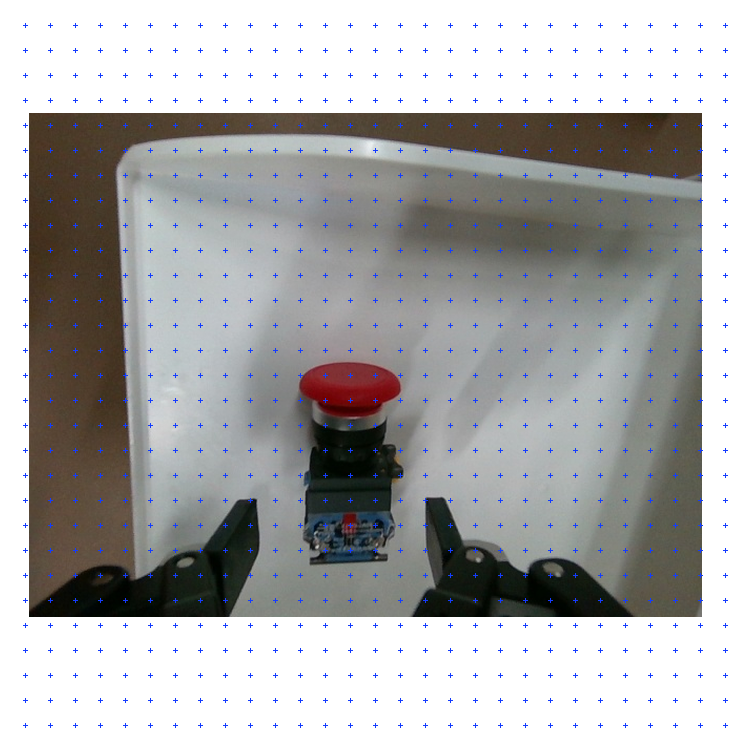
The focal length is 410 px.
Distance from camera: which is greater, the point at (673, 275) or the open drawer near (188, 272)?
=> point at (673, 275)
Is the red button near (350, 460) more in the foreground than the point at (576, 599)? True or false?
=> false
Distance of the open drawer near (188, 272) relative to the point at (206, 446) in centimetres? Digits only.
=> 7.3
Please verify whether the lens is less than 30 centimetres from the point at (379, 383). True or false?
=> true
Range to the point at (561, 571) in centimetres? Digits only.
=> 10.1
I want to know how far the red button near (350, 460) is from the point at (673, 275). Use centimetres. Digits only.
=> 16.6
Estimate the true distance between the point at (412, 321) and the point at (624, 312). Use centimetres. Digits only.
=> 10.0
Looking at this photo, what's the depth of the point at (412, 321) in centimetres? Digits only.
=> 17.4
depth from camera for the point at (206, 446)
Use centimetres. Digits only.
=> 17.3
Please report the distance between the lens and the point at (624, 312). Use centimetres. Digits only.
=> 18.5
